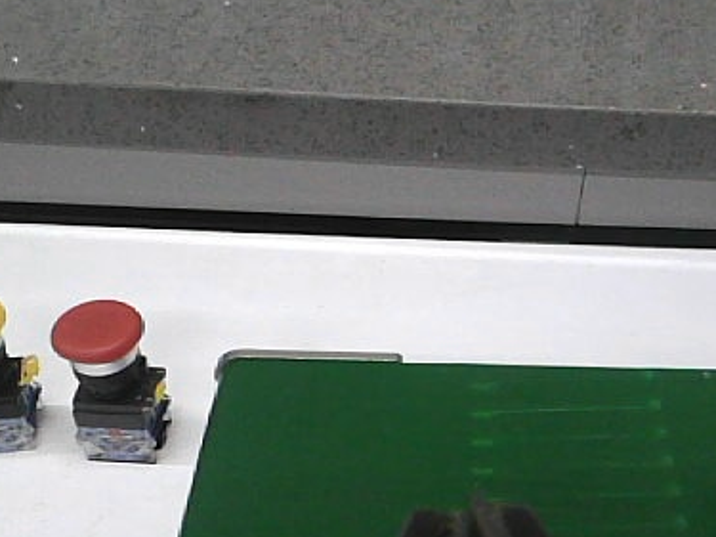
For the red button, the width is 0.04 meters.
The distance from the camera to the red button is 0.41 meters.
